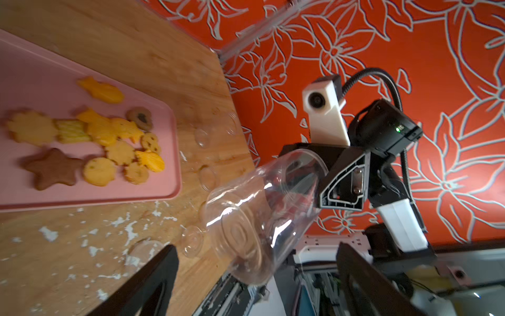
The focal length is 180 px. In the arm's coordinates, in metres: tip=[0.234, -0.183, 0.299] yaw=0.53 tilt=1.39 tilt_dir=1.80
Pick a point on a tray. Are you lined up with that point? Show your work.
Tray: pixel (51, 99)
Spot straight below the gripper: (48, 294)
Offset right in the image ≈ -0.130 m
Offset up in the image ≈ 0.205 m
Image right, in the arm's axes = (cos(yaw), sin(yaw)) = (cos(0.53), sin(0.53)) = (0.863, 0.506)
Image up, in the arm's axes = (-sin(yaw), cos(yaw)) = (-0.506, 0.863)
Move = offset right · image right + offset up · image up = -0.130 · (0.863, 0.506) + 0.205 · (-0.506, 0.863) = (-0.216, 0.111) m
Goal = tip + move = (0.234, -0.183) + (-0.216, 0.111) = (0.018, -0.072) m
Distance to move = √((-0.216)² + 0.111²) = 0.243 m
Lined up (within 0.02 m)? 0.243 ≥ 0.02, so no
